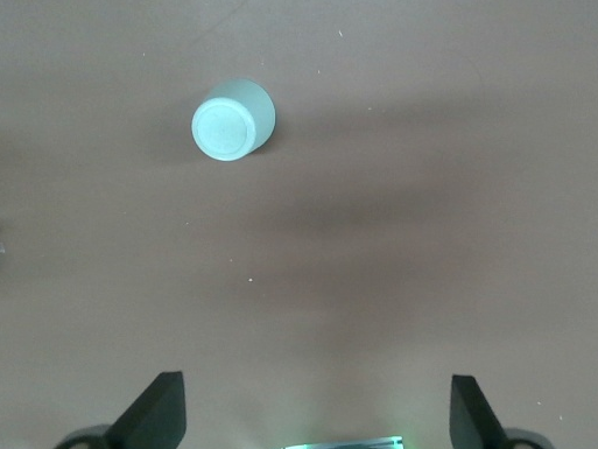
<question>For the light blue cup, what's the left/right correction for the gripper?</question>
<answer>90 mm left</answer>
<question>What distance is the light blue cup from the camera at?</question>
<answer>393 mm</answer>
